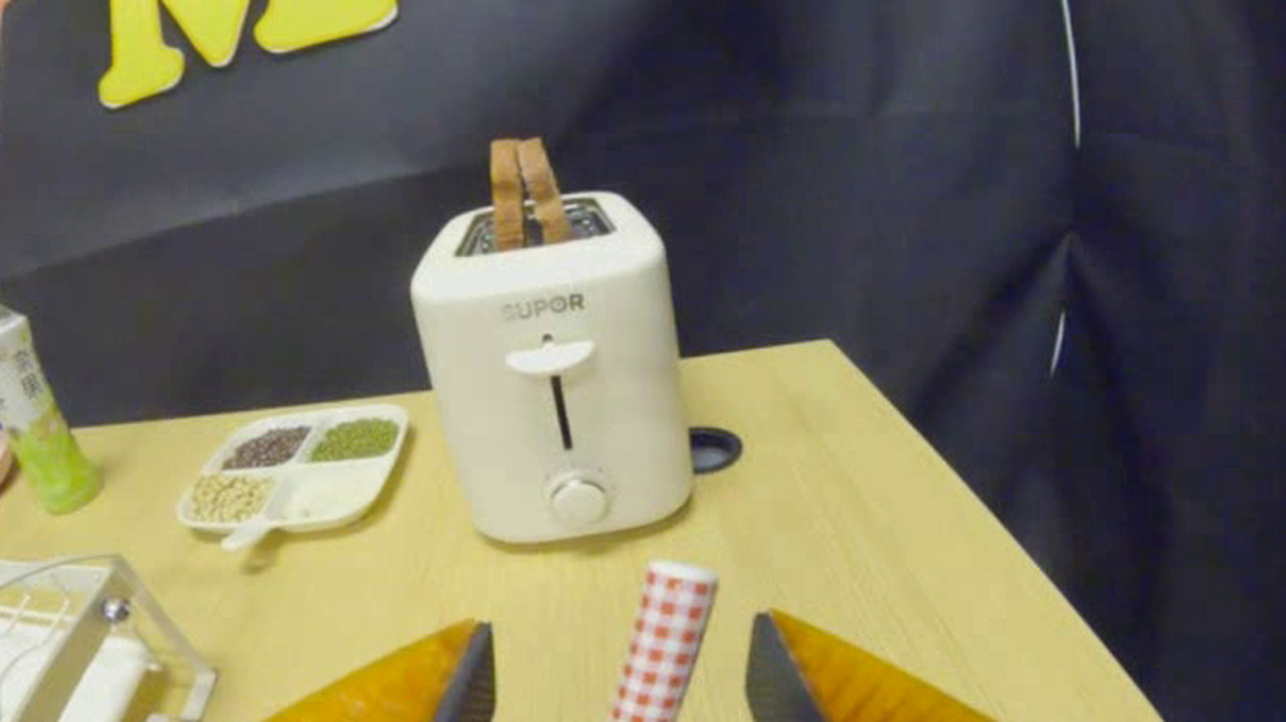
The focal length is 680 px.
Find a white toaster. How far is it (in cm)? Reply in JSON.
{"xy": [545, 316], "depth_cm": 27.8}
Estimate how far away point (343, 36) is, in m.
0.506
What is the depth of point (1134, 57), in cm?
43.3
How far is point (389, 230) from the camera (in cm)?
58.3
